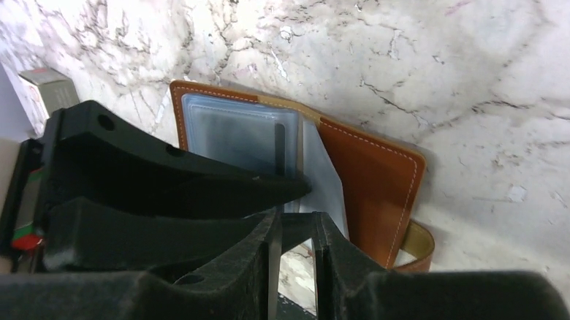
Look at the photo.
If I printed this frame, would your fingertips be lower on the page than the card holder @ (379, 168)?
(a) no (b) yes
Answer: b
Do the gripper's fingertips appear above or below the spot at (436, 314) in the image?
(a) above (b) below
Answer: a
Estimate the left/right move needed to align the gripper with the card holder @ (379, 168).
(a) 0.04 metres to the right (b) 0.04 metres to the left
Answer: a
